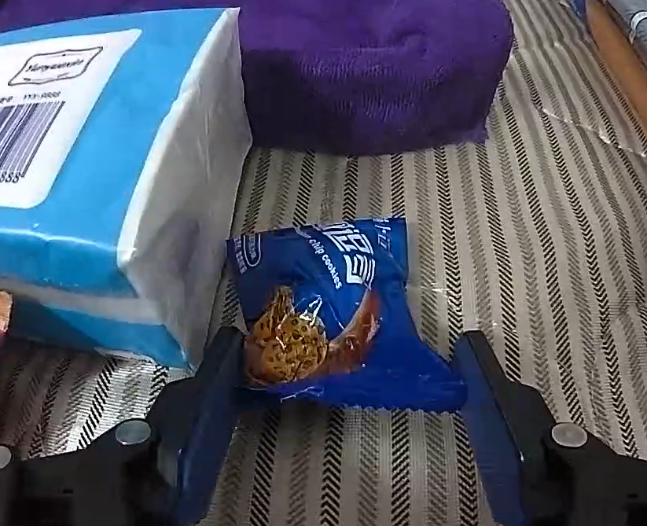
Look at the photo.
(1) Please identify which of the point at (x=527, y=202) and the point at (x=86, y=303) is nearest the camera.
Solution: The point at (x=86, y=303).
(2) As seen in the photo, which lies farther from the camera: the point at (x=194, y=48) or the point at (x=332, y=277)?
Solution: The point at (x=332, y=277).
(3) What's the camera depth reading for the point at (x=32, y=317)? Roughly is fine.
Solution: 0.11 meters.
(4) Is the point at (x=344, y=300) more in the foreground than the point at (x=219, y=372)? (Y/N)
Solution: N.
(5) Quick check: how far is the point at (x=194, y=48) from the point at (x=32, y=317)? Roughly is fine.
Solution: 0.08 meters.
